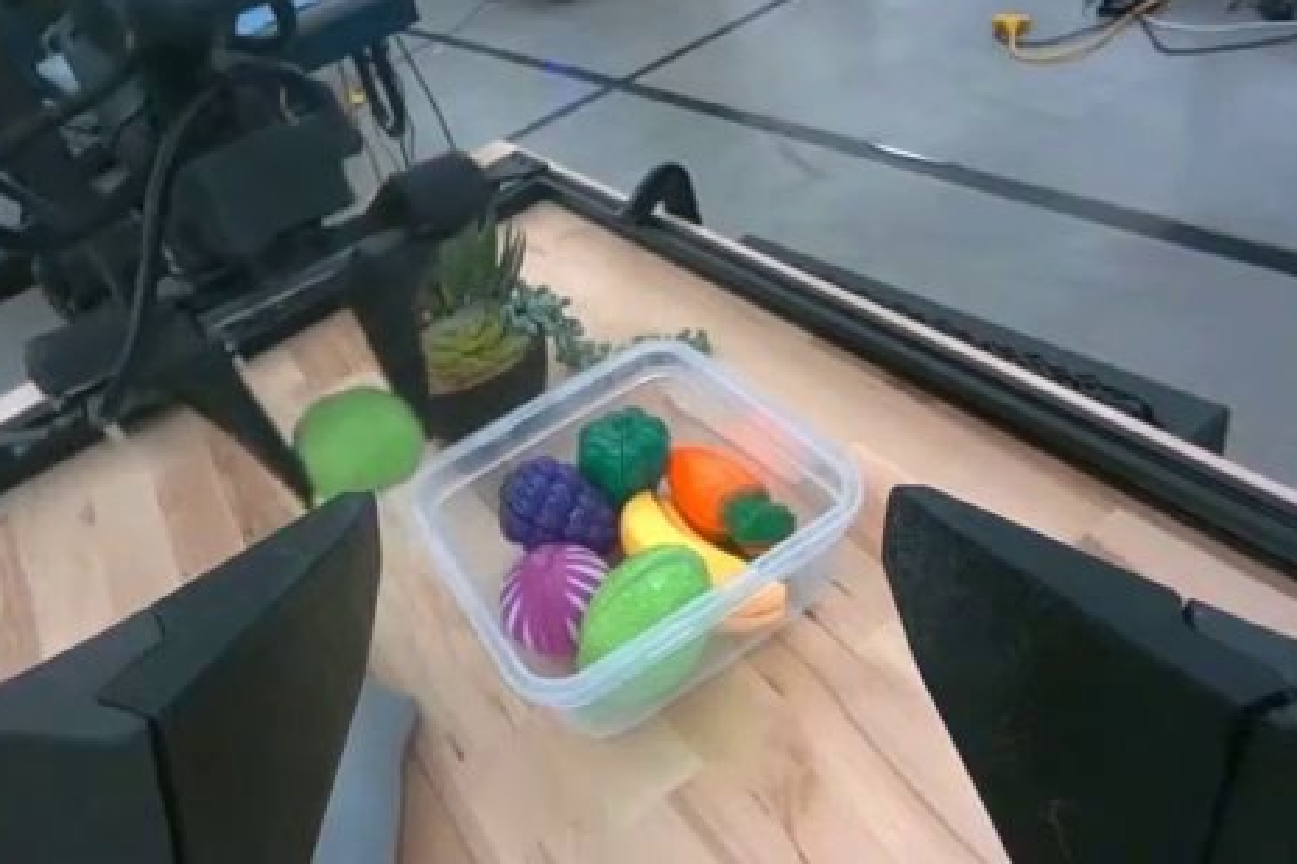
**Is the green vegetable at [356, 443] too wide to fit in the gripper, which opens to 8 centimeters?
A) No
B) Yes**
A)

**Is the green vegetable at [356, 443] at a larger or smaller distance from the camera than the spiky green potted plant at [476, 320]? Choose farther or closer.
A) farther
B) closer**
B)

